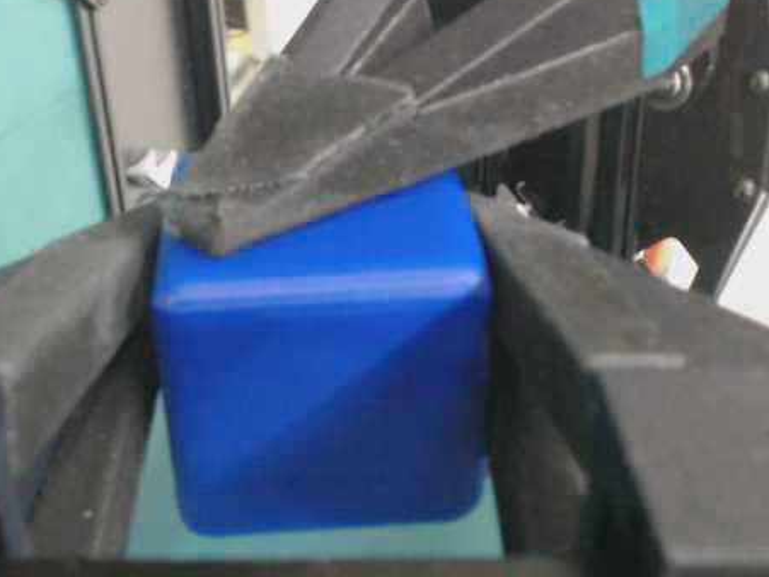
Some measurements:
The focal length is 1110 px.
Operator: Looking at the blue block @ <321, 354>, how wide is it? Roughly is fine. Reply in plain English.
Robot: The estimated width of the blue block @ <321, 354> is 4cm.
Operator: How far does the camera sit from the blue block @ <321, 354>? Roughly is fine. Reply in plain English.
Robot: The blue block @ <321, 354> lies at roughly 12cm from the camera.
